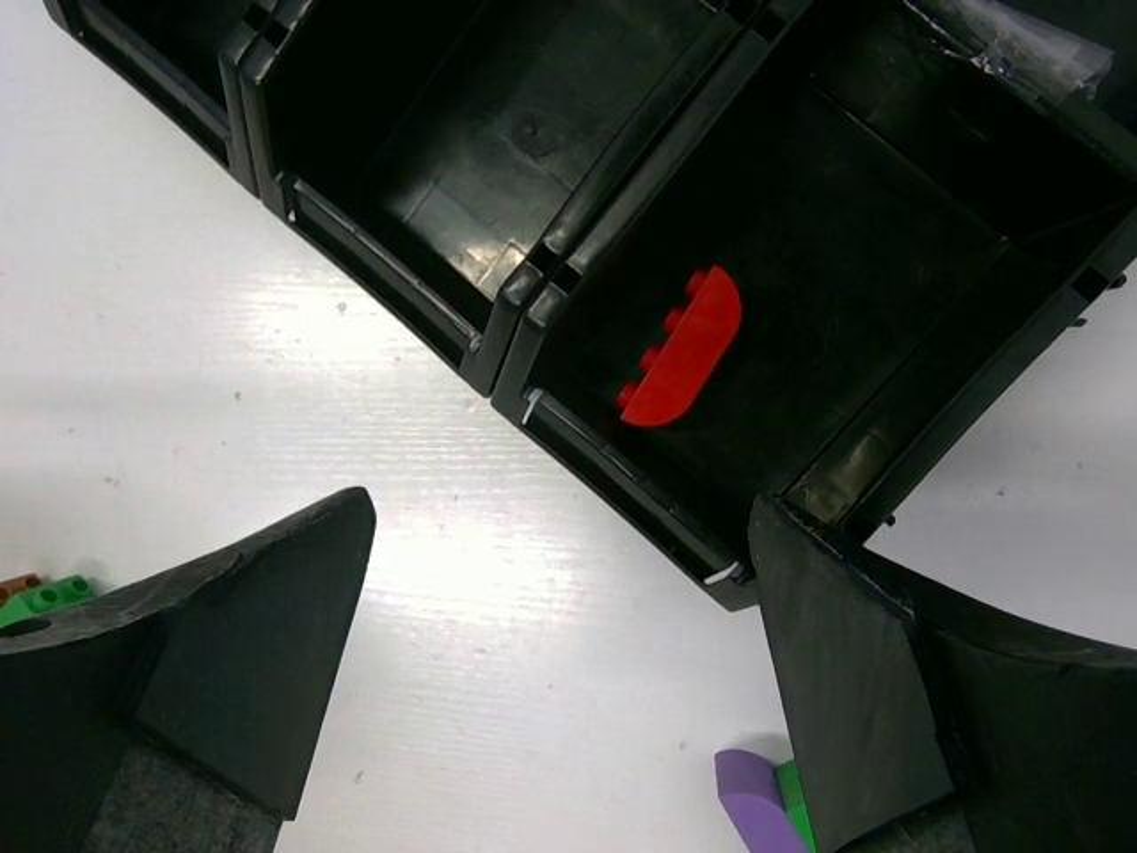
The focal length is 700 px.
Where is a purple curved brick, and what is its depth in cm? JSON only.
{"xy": [748, 795], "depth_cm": 25.9}
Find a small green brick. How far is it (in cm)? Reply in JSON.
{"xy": [32, 599], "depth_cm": 30.2}
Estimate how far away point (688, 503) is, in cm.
25.1
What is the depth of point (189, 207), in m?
0.308
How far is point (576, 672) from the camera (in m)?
0.294
